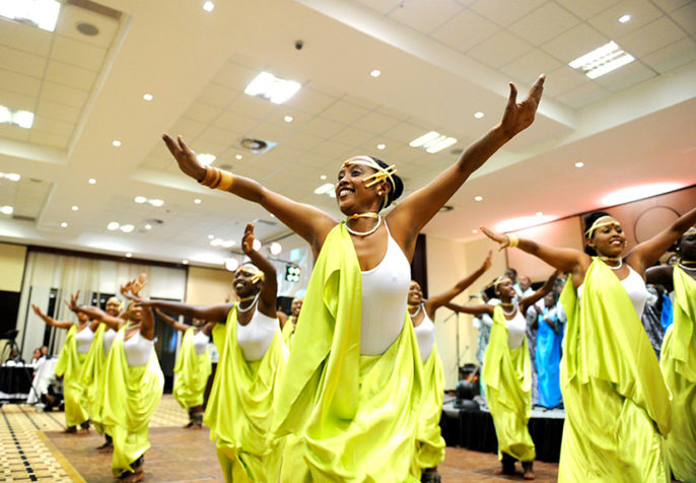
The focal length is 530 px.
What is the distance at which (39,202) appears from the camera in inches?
500

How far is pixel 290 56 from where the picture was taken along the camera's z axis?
621 centimetres

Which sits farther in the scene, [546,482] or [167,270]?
[167,270]

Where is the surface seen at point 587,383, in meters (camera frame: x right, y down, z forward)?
(1.26, 0.74, 2.78)

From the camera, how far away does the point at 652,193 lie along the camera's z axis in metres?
10.1

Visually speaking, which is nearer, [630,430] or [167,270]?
[630,430]

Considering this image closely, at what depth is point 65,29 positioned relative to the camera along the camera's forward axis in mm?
6195

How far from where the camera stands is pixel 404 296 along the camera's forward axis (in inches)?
70.3

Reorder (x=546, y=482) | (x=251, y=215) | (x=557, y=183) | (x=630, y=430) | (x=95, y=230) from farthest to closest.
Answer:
(x=95, y=230)
(x=251, y=215)
(x=557, y=183)
(x=546, y=482)
(x=630, y=430)

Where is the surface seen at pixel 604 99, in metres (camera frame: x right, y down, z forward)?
(3.74, -2.07, 7.73)

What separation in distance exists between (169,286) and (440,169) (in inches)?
442

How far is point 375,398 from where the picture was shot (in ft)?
5.30

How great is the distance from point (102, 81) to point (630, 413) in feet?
22.5

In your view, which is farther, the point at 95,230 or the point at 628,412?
the point at 95,230

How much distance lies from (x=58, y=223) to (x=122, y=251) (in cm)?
262

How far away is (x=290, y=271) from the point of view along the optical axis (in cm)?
1345

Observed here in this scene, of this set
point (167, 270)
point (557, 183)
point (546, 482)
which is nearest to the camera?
point (546, 482)

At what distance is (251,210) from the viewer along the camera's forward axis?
12227mm

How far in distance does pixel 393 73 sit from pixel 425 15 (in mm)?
797

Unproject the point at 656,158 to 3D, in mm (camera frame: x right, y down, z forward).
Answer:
(5004, -1339, 8570)

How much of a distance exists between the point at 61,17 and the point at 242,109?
8.67 ft

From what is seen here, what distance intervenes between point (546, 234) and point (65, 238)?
13027 mm

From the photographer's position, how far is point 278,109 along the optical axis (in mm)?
7898
